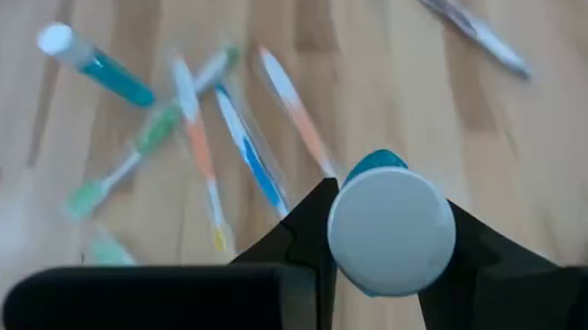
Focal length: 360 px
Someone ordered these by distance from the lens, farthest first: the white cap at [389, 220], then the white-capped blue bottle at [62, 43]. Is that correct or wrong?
wrong
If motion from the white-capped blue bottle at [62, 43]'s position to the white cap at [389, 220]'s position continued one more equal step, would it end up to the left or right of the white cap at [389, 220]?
right
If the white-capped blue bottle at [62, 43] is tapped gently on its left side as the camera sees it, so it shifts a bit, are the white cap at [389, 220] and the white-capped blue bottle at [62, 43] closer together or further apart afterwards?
closer together
